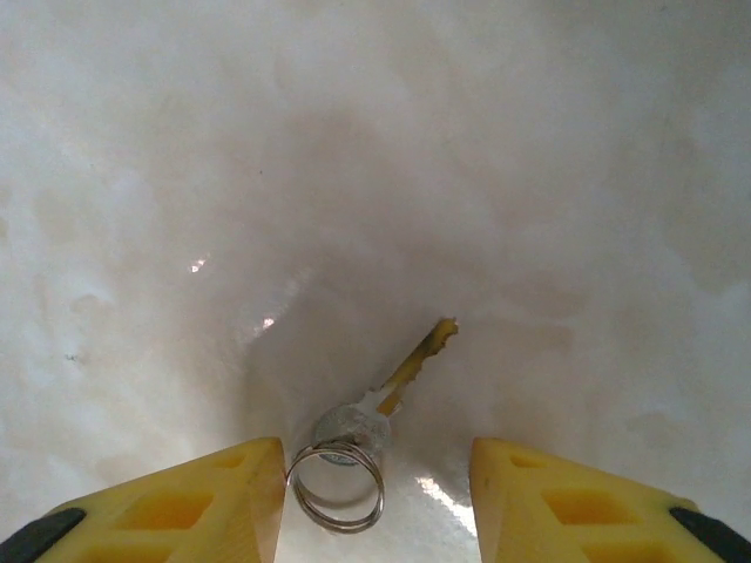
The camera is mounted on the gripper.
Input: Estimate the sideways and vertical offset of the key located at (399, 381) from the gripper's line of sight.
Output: Right 0.2 inches, up 0.6 inches
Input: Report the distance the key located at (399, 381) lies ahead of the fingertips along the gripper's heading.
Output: 0.2 inches
